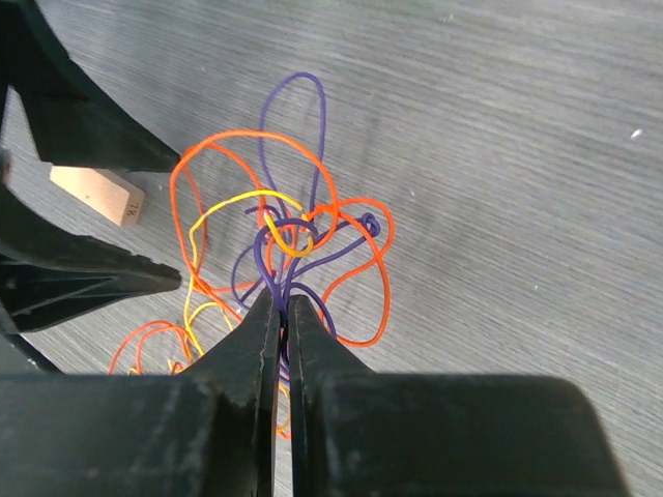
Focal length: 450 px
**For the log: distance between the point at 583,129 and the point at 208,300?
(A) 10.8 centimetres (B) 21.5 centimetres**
B

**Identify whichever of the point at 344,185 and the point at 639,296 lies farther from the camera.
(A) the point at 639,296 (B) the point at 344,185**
B

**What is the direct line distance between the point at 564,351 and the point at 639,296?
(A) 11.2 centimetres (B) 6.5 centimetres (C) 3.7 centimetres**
C

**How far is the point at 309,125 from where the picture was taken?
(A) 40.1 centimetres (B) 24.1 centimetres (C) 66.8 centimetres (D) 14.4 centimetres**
B

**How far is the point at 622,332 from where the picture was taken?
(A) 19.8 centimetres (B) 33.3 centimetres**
A

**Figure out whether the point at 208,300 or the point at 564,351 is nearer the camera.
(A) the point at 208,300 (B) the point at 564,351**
B

